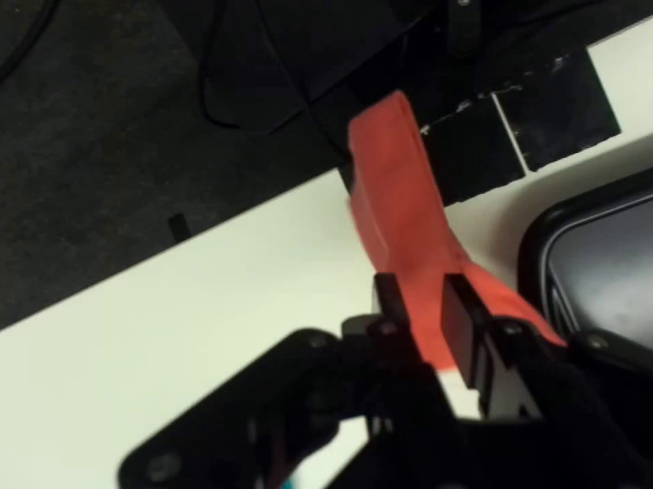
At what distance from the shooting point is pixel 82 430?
1.399 feet

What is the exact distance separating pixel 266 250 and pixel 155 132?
1.080m

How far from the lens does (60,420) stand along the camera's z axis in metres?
0.430

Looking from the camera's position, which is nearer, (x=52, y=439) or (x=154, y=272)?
(x=154, y=272)

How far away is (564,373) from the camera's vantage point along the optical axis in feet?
0.332

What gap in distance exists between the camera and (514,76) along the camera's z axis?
0.914 feet

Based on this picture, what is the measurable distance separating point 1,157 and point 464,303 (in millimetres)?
1664

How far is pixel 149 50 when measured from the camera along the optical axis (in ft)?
4.115

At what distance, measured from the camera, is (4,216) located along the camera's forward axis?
4.935 ft

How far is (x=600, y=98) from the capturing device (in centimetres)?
26.8

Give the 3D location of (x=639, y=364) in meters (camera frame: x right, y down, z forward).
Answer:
(0.069, 0.027, 0.110)

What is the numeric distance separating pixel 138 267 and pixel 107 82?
3.662ft

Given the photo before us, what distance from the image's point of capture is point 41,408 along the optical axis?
433 millimetres

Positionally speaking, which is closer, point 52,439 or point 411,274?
point 411,274

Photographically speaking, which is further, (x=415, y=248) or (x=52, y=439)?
(x=52, y=439)

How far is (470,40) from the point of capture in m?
0.291

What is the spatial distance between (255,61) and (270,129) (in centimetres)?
4.6

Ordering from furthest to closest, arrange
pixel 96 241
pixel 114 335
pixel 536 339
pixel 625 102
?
pixel 96 241 → pixel 114 335 → pixel 625 102 → pixel 536 339

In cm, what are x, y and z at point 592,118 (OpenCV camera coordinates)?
(14.4, -6.8, 27.1)

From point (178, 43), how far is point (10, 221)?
2.546 feet

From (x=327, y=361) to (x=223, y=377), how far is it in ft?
0.920

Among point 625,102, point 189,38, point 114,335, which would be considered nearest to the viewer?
point 625,102

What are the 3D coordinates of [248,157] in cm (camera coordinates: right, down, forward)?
(-19.4, -21.8, 124.5)
